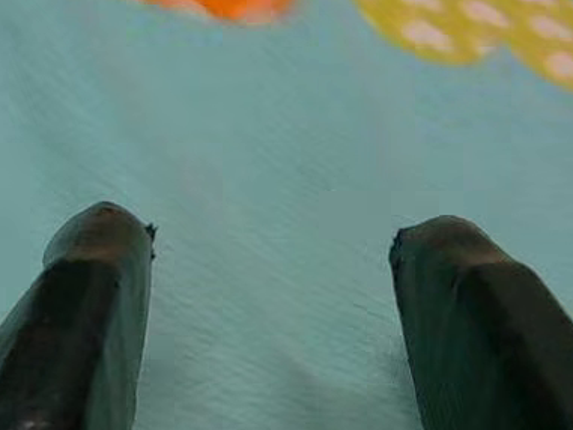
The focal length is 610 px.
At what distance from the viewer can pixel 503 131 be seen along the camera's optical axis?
20.8cm

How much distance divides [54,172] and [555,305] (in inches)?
4.59

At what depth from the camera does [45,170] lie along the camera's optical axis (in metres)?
0.147

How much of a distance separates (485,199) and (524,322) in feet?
0.389

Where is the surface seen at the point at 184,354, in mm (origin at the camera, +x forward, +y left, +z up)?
(126, 21, -29)

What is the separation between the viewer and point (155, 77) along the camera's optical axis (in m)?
0.179

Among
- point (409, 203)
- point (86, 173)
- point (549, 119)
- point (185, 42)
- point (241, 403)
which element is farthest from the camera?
point (549, 119)

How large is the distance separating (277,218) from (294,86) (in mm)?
55

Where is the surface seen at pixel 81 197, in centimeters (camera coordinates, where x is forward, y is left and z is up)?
(14.4, 4.9, 0.4)

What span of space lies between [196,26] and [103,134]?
62 mm

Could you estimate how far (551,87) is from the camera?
0.772 ft

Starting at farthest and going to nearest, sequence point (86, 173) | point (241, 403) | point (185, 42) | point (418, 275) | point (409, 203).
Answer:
1. point (185, 42)
2. point (409, 203)
3. point (86, 173)
4. point (241, 403)
5. point (418, 275)

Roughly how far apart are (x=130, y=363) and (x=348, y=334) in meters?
0.072

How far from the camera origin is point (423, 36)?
0.767 feet

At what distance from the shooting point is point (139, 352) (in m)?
0.090

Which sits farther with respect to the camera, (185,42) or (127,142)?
(185,42)

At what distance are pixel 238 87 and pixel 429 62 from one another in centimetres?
7.7

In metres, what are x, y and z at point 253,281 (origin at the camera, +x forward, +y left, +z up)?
(0.142, 0.008, -0.016)

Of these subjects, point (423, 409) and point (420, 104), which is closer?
point (423, 409)

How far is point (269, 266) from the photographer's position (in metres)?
0.146

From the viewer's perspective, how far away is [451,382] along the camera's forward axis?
3.09 inches

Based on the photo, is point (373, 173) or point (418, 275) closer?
point (418, 275)

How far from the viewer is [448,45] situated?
0.235 m
